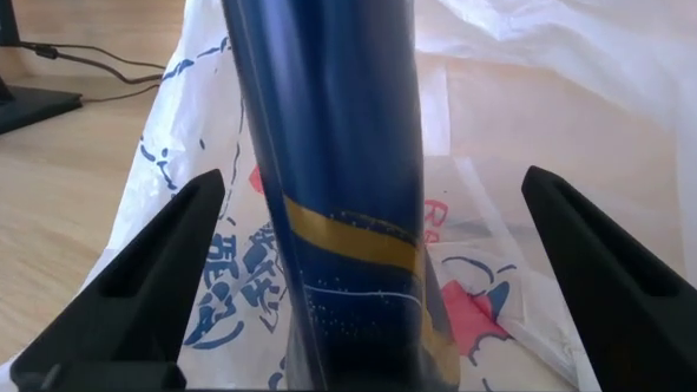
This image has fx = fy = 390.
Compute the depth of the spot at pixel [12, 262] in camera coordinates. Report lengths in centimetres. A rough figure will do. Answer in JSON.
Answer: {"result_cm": 24}
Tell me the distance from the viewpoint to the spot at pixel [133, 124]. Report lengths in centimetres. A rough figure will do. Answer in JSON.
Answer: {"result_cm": 45}
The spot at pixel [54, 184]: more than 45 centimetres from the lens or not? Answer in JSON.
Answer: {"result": false}
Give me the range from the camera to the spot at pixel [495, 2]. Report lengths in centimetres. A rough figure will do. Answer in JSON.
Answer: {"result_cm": 19}
